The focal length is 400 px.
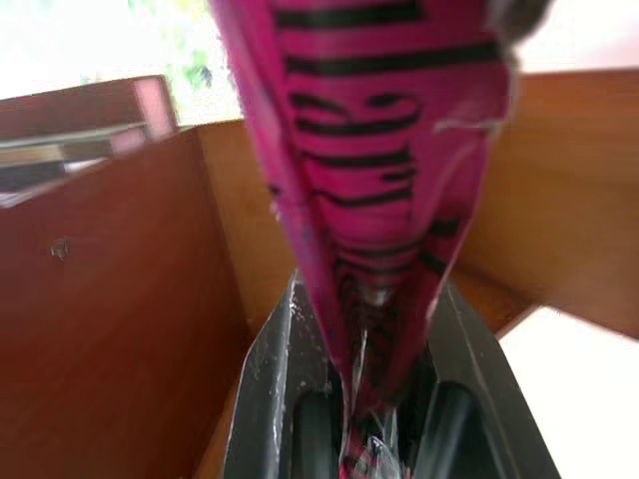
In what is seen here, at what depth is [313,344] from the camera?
6.6cm

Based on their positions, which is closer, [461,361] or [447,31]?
[447,31]

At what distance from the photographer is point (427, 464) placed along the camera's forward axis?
0.210 feet

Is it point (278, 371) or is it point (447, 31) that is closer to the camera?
point (447, 31)

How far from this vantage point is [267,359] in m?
0.065

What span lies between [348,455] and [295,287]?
1.25 inches

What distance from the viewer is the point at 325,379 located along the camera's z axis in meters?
0.062

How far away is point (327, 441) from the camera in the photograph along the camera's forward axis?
0.062 m

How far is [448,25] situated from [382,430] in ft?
0.201

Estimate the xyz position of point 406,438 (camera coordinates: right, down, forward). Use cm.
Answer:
(1.5, 3.4, 6.7)

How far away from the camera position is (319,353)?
0.065m

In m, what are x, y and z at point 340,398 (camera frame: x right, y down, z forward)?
(0.004, 0.026, 0.066)

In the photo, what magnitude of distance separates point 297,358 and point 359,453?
2.2 centimetres

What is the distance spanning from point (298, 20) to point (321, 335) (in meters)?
0.046

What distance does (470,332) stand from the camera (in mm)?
69

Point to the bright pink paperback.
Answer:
(380, 170)

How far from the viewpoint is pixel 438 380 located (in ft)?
0.202
